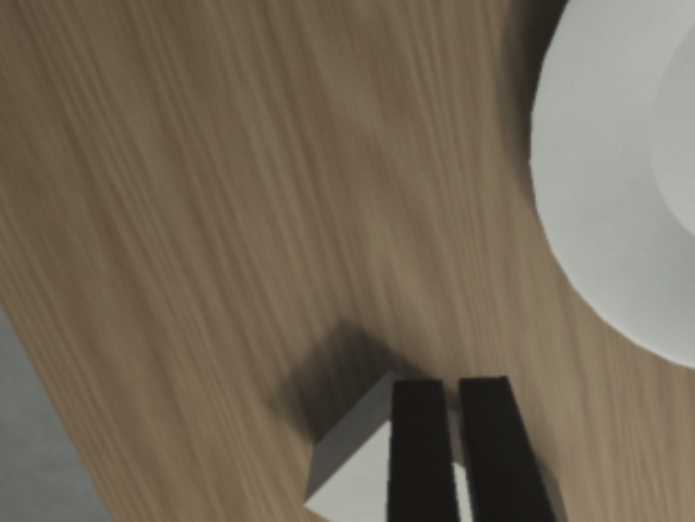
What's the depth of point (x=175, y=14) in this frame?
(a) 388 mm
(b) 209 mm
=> (b) 209 mm
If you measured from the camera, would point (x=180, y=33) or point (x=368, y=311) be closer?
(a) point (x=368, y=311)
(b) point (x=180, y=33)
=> (b) point (x=180, y=33)
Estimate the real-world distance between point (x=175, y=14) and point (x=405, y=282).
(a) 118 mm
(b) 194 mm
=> (a) 118 mm
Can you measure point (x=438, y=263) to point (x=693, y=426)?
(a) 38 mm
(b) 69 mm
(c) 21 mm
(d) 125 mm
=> (d) 125 mm
